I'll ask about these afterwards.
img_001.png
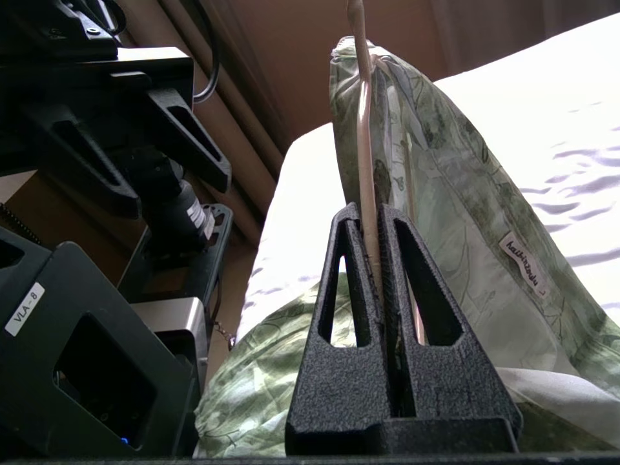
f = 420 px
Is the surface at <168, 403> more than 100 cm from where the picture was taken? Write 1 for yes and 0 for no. 0
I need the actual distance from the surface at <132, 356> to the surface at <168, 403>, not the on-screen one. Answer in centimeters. 8.7
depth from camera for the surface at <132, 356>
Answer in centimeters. 40.7
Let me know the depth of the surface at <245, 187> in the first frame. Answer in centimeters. 166.4
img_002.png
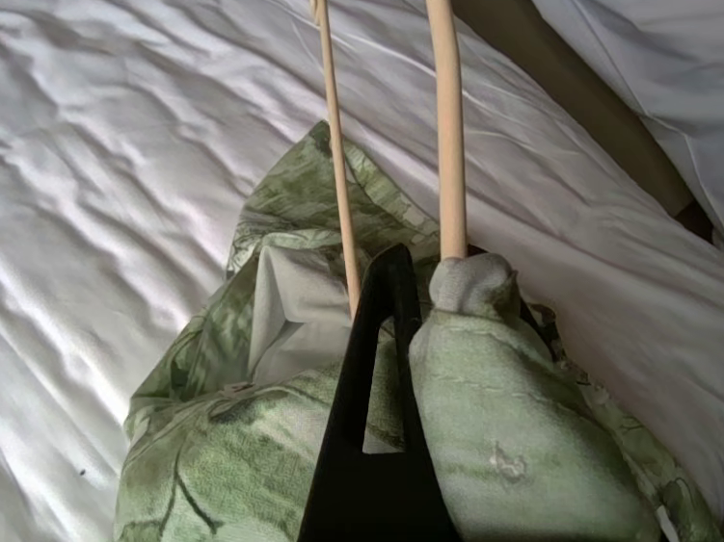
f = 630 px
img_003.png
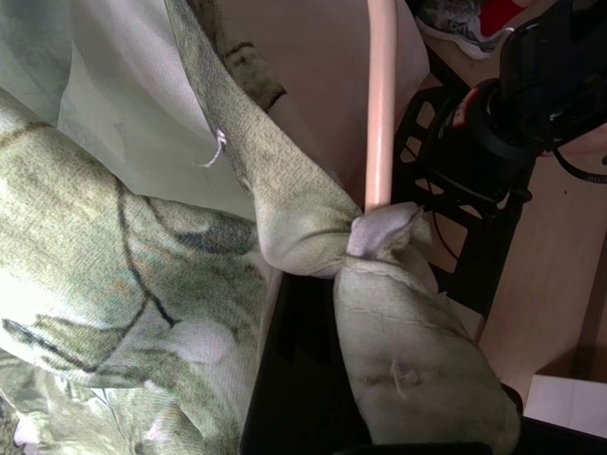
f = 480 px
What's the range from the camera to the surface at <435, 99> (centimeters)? 51.3
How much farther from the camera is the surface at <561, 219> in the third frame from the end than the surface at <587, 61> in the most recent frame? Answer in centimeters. 9.6
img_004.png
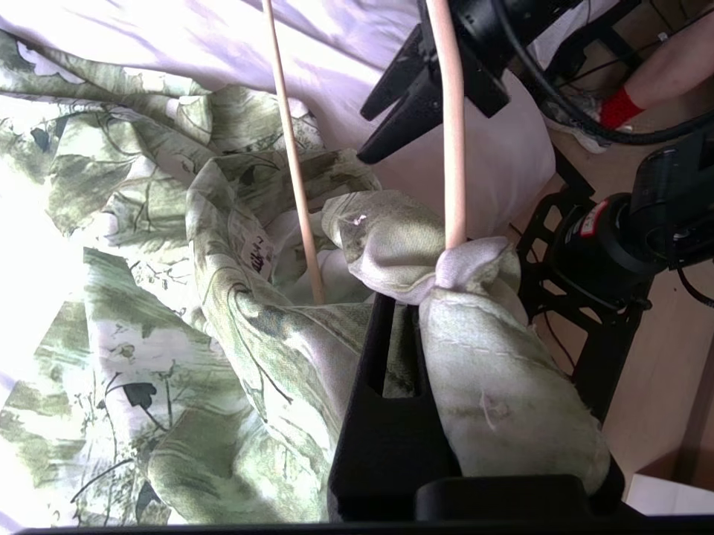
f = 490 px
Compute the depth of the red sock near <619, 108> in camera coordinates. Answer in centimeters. 122.3
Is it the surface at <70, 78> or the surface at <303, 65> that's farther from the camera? surface at <303, 65>
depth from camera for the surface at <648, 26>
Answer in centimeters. 142.3
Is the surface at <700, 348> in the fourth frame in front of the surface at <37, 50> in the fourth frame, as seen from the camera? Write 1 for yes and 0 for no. 0
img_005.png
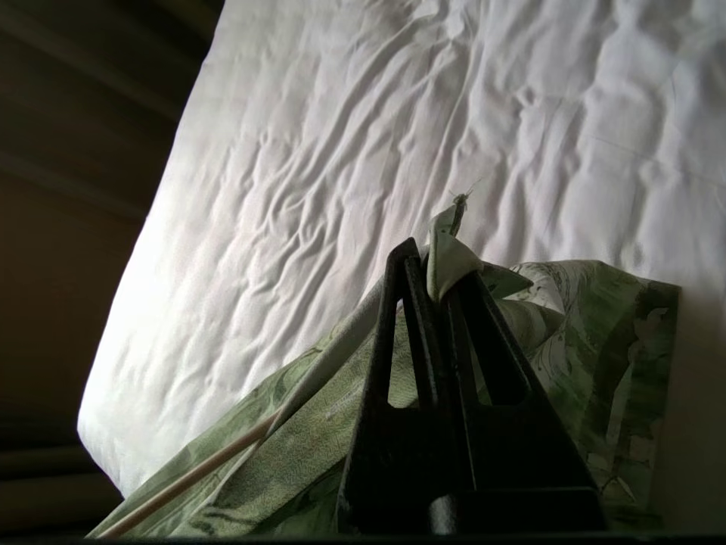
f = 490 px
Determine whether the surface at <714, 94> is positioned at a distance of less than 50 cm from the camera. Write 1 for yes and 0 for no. 1
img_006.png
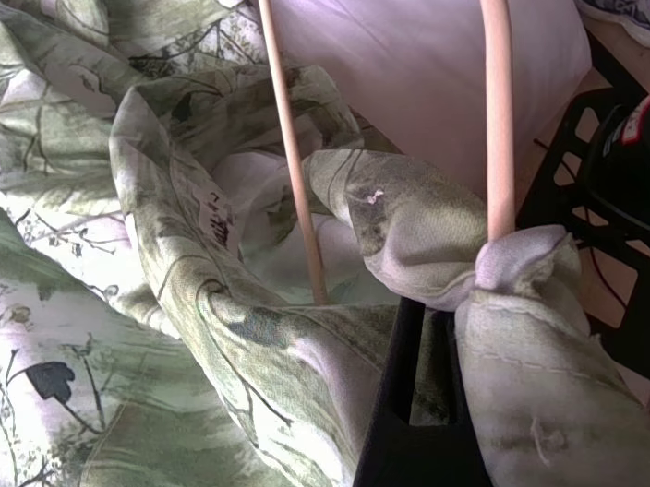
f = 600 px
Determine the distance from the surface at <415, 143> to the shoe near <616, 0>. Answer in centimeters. 109.5
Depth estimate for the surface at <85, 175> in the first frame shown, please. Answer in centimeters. 18.5
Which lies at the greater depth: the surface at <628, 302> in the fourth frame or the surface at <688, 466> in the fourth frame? surface at <688, 466> in the fourth frame
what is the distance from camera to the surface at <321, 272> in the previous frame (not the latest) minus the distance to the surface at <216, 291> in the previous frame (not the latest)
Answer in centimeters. -10.9
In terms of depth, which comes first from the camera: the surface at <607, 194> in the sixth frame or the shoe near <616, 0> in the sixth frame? surface at <607, 194> in the sixth frame
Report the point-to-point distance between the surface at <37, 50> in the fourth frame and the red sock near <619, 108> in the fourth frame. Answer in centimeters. 128.4
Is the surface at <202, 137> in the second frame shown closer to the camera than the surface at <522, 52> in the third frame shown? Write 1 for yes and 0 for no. 0
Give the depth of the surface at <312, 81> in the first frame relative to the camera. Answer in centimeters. 148.3
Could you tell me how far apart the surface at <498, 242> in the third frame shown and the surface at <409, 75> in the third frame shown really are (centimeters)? 22.1
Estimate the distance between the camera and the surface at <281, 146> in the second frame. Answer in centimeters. 53.4
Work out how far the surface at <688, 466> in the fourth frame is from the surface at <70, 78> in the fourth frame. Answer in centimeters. 153.3
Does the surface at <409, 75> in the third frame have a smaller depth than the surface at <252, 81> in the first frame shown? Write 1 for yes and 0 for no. 1
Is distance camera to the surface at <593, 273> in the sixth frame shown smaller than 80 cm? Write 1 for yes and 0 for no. 1
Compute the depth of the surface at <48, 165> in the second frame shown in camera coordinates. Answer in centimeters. 47.9
